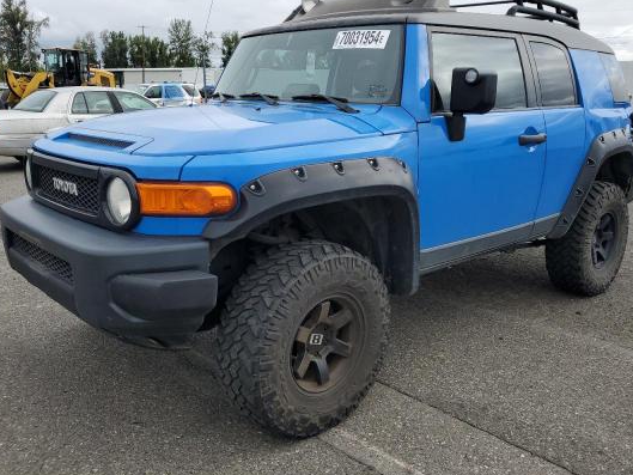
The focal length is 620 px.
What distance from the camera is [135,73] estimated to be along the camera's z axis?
57.7m

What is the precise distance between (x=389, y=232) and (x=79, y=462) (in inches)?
69.3

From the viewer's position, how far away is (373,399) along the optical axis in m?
3.17

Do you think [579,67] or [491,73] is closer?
[491,73]

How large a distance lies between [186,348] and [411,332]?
1792 mm

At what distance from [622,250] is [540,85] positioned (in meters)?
1.74

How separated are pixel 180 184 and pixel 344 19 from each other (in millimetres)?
1688

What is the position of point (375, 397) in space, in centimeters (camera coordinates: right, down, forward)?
(30, 82, 318)

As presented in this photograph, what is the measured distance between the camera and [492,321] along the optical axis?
14.0 feet

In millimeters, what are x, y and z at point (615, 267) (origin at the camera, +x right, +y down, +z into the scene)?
(2380, 237, 4907)

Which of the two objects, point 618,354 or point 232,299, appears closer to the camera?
point 232,299

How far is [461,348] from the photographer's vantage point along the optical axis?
3.80m

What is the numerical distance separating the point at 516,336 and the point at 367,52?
205 centimetres

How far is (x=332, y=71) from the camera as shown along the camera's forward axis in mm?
3453

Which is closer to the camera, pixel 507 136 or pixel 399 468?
pixel 399 468

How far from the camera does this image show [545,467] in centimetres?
260

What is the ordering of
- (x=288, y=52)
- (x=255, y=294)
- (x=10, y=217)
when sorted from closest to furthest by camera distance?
(x=255, y=294), (x=10, y=217), (x=288, y=52)

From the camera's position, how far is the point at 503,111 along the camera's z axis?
3.64 meters

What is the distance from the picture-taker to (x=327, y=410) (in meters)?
2.82

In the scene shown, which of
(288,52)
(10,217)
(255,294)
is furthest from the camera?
(288,52)

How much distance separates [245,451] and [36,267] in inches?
50.3

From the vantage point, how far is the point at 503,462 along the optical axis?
2.63 m

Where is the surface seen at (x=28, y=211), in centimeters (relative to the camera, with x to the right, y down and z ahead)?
(-144, -13, 307)
